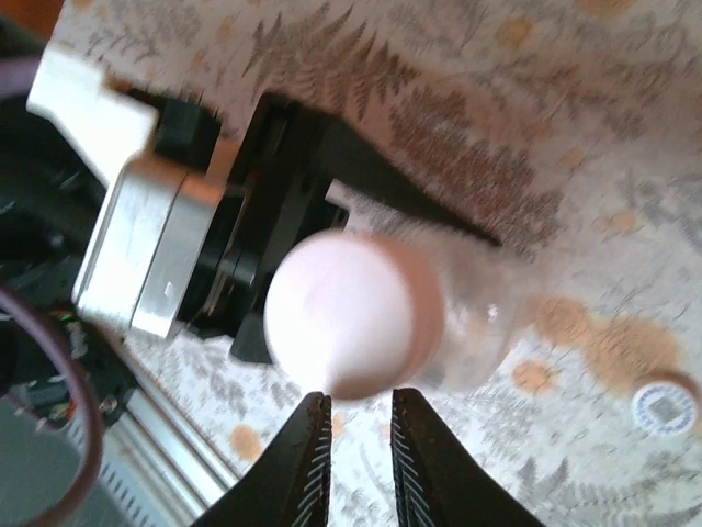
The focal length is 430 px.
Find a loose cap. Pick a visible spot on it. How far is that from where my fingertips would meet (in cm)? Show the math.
Where the fingertips would meet: pixel (361, 410), depth ≈ 9.6 cm
Loose cap: pixel (666, 403), depth ≈ 22.7 cm
Ahead = object depth − fingertip depth = 22.7 − 9.6 = 13.1 cm
Right of the fingertips ≈ 16.7 cm
Down from the fingertips ≈ 4.1 cm
Total distance = √(ahead² + right² + down²) = √(13.1² + 16.7² + 4.1²) = 21.6 cm
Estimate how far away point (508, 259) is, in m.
0.273
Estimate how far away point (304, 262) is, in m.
0.096
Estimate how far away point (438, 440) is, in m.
0.067
